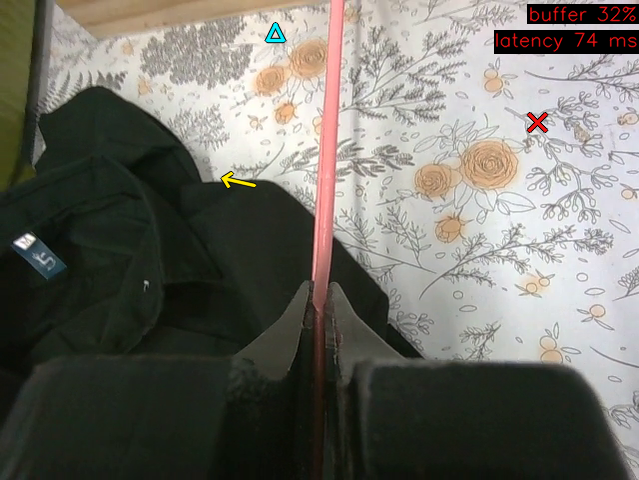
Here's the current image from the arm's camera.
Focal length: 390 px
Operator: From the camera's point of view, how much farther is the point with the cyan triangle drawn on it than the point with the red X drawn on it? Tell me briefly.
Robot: It's 8 cm deeper.
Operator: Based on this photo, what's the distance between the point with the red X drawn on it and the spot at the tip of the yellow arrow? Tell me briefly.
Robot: Looks like 26 cm.
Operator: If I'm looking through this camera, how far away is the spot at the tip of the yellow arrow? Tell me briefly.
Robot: Looks like 35 cm.
